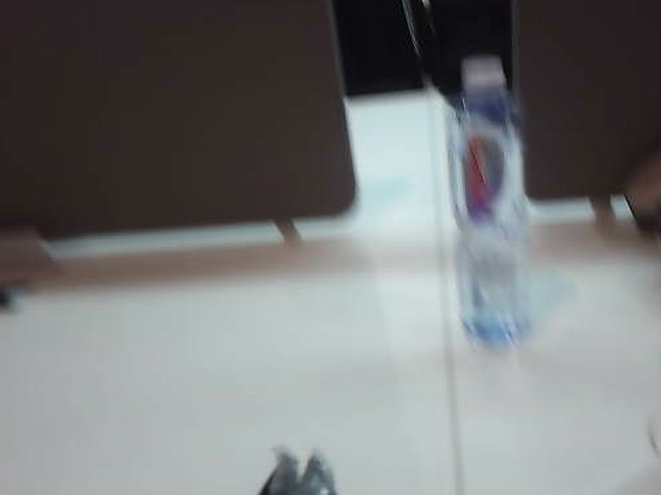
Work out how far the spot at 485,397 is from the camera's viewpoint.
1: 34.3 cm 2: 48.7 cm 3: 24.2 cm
2
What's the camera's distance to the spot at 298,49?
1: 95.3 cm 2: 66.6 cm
2
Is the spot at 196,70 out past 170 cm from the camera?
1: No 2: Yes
1
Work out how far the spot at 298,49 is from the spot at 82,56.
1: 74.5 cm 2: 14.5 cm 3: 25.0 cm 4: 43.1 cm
3
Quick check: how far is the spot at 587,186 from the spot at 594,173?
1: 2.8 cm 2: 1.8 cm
2
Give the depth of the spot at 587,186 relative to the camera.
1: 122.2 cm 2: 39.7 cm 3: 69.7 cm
3
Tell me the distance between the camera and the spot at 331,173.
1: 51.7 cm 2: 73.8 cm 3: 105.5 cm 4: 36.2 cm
2
